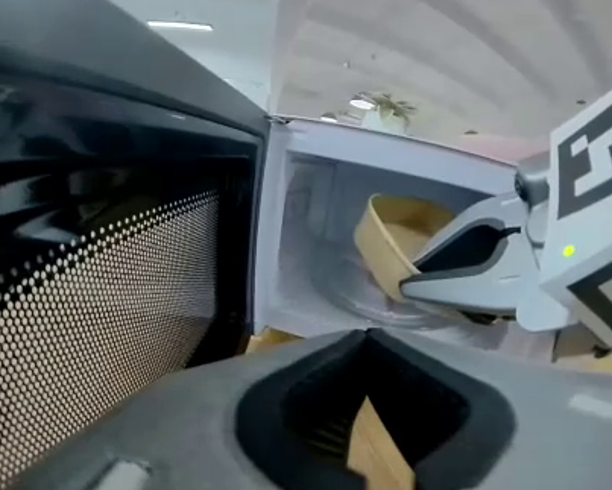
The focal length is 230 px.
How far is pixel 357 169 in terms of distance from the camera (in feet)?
1.41

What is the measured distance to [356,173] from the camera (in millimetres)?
433

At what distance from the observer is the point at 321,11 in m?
2.74

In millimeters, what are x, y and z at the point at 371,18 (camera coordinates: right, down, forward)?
(845, -3716, 2613)

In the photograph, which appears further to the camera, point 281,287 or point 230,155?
point 281,287

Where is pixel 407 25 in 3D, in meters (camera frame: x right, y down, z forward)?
(1.441, -3.596, 2.474)

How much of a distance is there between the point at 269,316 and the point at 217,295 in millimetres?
91

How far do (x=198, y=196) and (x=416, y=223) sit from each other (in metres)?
0.26

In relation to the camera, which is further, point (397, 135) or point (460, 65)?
point (460, 65)

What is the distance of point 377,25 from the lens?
8.945ft

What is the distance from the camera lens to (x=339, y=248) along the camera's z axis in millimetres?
459

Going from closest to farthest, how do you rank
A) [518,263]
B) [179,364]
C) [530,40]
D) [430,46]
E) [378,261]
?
[518,263] < [179,364] < [378,261] < [530,40] < [430,46]

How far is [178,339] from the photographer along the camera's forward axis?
14.1cm

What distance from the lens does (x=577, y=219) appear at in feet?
0.13

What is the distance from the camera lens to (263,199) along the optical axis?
0.22m

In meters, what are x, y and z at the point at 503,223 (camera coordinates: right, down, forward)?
(0.121, -0.011, 0.108)

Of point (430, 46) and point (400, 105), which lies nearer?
point (400, 105)

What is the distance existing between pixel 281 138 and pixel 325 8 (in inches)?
175.34

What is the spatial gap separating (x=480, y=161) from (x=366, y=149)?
102mm

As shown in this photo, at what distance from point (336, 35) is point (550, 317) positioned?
203.31 inches

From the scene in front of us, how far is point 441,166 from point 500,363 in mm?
165

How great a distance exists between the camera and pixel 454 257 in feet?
0.49

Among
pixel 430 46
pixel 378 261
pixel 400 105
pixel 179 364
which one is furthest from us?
pixel 430 46
